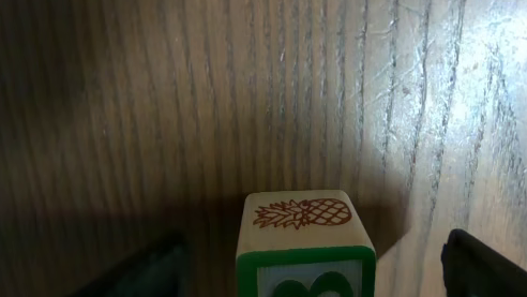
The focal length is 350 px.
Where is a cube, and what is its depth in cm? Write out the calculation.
Location: (306, 260)
Edge pixels: (237, 254), (375, 254)
Size in the image = 375 - 237 = 138 px
Physical size ≈ 3.1 cm
Depth = focal length · physical size / size in the image = 350 · 3.1 / 138 = 7.9 cm
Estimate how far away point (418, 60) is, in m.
0.10
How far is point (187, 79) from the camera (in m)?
0.09
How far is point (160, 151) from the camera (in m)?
0.09
